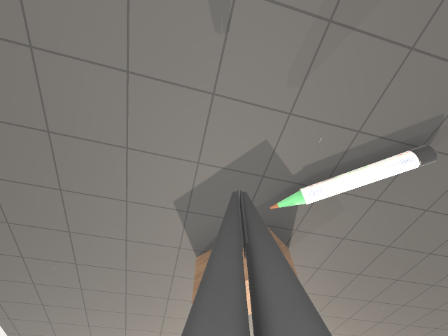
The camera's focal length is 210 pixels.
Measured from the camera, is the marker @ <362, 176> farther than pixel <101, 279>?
no

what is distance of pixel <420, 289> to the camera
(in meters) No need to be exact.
Somewhere near 0.29 m.

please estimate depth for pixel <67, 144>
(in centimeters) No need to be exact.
17 cm from the camera.

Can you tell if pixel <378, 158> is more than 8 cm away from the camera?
yes

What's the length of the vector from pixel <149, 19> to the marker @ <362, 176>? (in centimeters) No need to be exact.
They're about 19 cm apart.

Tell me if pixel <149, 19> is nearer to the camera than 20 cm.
yes

